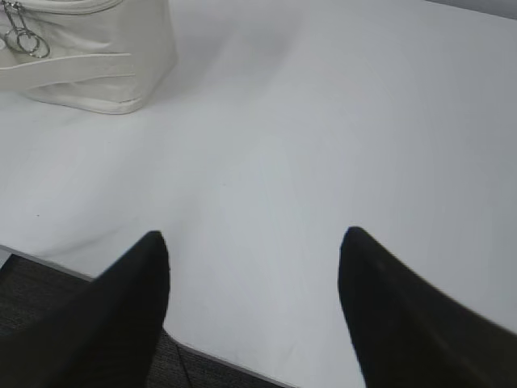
<question>how far is the pulls @ [24, 36] off the gripper line vertically in the hand cam
A rough figure will do.</question>
<answer>Up: 4 cm.</answer>
<question>Horizontally speaking, is the pulls @ [24, 36] right of the tool tip? Yes or no?</question>
<answer>No.</answer>
<question>How far must the end effector move forward until its tips are level with the pulls @ [24, 36]? A rough figure will do.</question>
<answer>32 cm.</answer>
